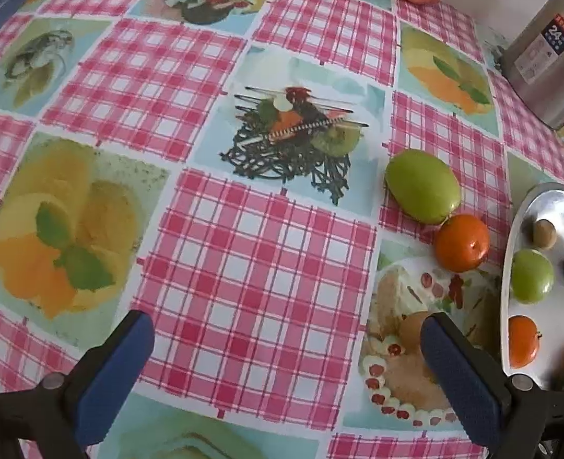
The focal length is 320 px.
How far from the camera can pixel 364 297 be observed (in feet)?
0.589

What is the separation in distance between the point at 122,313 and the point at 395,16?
36.6cm

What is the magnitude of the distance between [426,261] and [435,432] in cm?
11.5

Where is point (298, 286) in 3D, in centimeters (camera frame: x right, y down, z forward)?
(0.9, 3.1, 17.5)

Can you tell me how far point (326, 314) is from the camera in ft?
0.566

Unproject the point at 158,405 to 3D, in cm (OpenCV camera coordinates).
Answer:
(-6.4, 9.2, 14.0)

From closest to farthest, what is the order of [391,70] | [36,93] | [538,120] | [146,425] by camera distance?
[146,425] → [36,93] → [391,70] → [538,120]

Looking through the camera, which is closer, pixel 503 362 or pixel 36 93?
pixel 503 362

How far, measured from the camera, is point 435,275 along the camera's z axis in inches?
7.53

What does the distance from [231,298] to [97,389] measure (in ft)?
0.339

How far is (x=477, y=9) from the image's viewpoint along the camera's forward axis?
320 mm

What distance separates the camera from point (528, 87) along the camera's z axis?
0.269 meters

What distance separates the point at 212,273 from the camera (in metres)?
0.169

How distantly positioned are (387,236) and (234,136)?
11.6 centimetres

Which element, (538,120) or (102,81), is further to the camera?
(538,120)

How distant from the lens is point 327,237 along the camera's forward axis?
18.7 cm

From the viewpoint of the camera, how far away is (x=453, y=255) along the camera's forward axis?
17.3 centimetres

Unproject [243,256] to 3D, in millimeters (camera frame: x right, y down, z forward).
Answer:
(-21, 15, 175)

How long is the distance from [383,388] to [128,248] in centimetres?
16.5

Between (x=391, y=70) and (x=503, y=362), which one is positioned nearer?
(x=503, y=362)

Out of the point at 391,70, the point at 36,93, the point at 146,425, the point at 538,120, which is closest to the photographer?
the point at 146,425

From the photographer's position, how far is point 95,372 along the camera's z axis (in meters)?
0.067

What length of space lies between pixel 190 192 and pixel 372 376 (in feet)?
0.488
